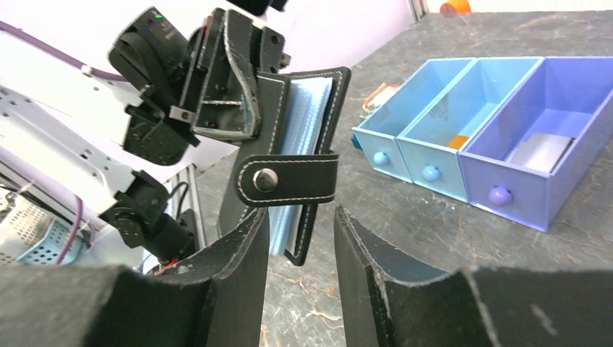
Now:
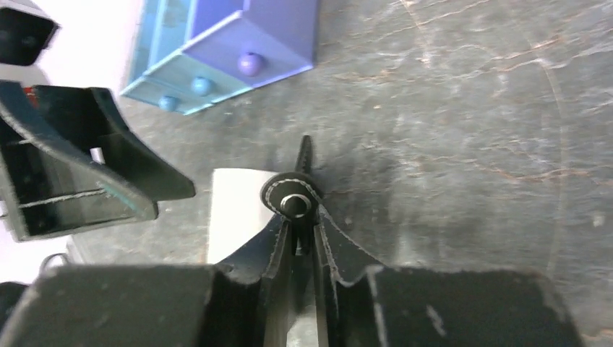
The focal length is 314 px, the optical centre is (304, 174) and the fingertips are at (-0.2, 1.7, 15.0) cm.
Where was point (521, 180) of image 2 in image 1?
out of view
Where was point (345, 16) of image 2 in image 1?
[604, 219]
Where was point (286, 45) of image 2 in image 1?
[548, 209]
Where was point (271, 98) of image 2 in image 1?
[481, 222]
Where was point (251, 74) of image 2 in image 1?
[496, 203]
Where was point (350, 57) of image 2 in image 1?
[594, 254]
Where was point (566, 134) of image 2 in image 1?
out of view
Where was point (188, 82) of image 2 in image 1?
[420, 163]
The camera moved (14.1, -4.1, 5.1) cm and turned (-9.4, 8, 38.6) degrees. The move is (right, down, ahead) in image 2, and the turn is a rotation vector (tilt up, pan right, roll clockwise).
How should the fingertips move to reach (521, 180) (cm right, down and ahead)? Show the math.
Same point in image 1: out of view, so can't triangulate
Depth by eye ≈ 14.0 cm
Right of the camera = (x - centre x) × depth / focal length = (521 - 304) × 14.0 / 314 = 9.7 cm
Down from the camera = (y - centre y) × depth / focal length = (180 - 174) × 14.0 / 314 = 0.3 cm
From the fingertips = (right, down, depth) - fingertips = (9.7, 0.3, 14.0) - (-0.2, 1.7, 15.0) = (9.9, -1.4, -1.0) cm
Between the fingers? no
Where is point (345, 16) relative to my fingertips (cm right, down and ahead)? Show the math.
Same point in image 1: (604, 219)
Lens distortion: small
Without the rotation = (604, 219) rotated by (9.4, -8, -38.6) degrees = (492, 0)
Shift in x = 492 - 345 = 147 px
Pixels from centre = 492 - 304 = 188 px
Depth = (focal length × move right - pixels from centre × move ahead) / shift = (314 × 14.1 - 188 × 5.1) / 147 = (4427.4 - 958.8) / 147 = 3468.6 / 147 = 23.6 cm
Right of the camera = (x - centre x) × depth / focal length = (345 - 304) × 23.6 / 314 = 3.1 cm
Down from the camera = (y - centre y) × depth / focal length = (16 - 174) × 23.6 / 314 = -11.9 cm
From the fingertips = (right, down, depth) - fingertips = (3.1, -11.9, 23.6) - (-0.2, 1.7, 15.0) = (3.3, -13.6, 8.6) cm
Between the fingers? no
